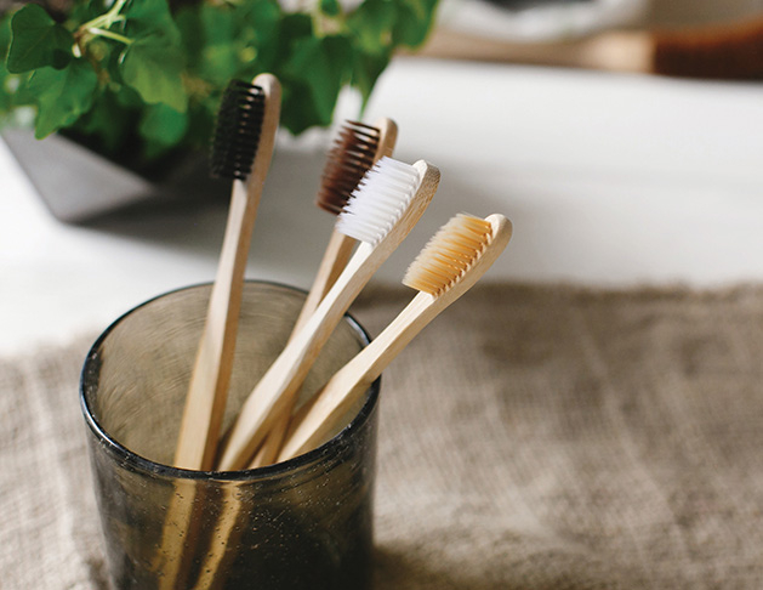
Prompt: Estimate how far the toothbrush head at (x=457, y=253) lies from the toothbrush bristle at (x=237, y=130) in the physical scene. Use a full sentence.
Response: The distance separating the toothbrush bristle at (x=237, y=130) and the toothbrush head at (x=457, y=253) is roughly 8.8 centimeters.

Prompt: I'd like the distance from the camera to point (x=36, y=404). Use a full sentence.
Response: In this image, the depth of point (x=36, y=404) is roughly 49.6 centimeters.

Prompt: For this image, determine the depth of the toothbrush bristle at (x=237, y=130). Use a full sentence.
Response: The camera sees the toothbrush bristle at (x=237, y=130) at a depth of 37.4 centimeters.

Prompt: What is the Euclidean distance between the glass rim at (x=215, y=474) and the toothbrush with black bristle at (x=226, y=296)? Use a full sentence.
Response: A string stretched from the glass rim at (x=215, y=474) to the toothbrush with black bristle at (x=226, y=296) would measure 6.3 centimeters.

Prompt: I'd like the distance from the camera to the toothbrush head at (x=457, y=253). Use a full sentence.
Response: Relative to the camera, the toothbrush head at (x=457, y=253) sits at a depth of 32.4 centimeters.

